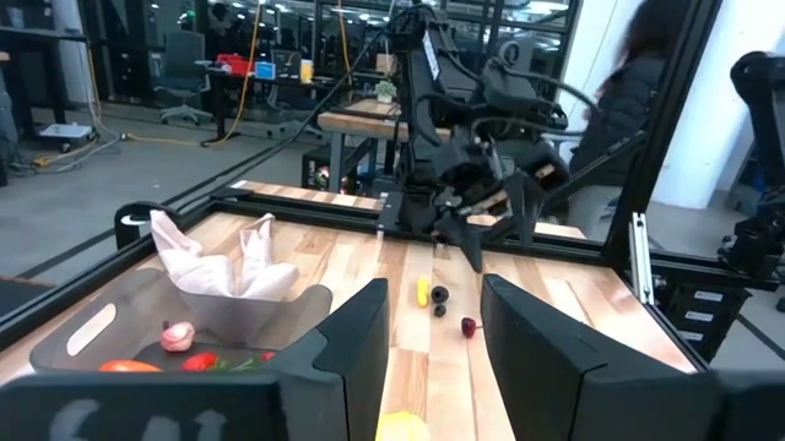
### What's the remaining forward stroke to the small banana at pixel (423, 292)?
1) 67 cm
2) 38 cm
2)

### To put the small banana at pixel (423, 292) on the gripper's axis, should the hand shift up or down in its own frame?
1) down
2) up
1)

